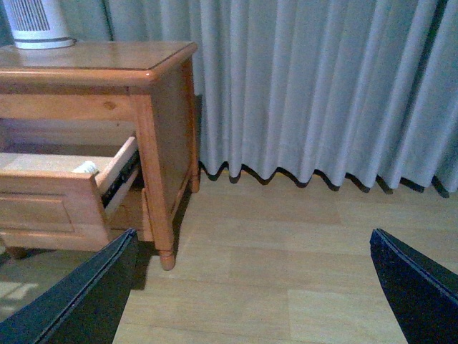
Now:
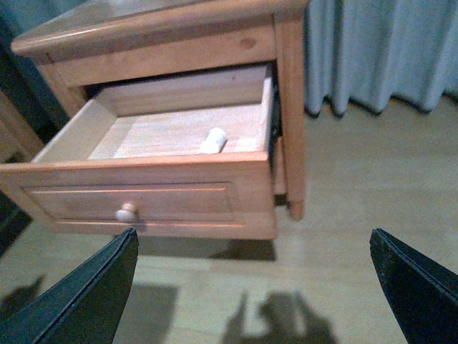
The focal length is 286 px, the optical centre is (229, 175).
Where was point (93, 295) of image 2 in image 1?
on the gripper
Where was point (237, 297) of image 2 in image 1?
out of view
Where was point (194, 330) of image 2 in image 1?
out of view
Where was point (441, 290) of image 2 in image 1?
on the gripper
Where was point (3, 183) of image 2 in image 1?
out of view
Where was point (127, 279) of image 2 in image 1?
on the gripper
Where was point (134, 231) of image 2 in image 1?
on the gripper
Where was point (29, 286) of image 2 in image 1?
out of view
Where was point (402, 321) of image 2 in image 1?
on the gripper
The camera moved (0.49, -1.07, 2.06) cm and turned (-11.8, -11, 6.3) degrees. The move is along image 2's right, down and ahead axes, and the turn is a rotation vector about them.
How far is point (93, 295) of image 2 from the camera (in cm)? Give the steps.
Same point in image 1: it moves with the camera, so can't triangulate
Depth ≈ 7.3 cm
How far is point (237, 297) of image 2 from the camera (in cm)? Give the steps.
Same point in image 1: out of view, so can't triangulate
Depth ≈ 61.2 cm
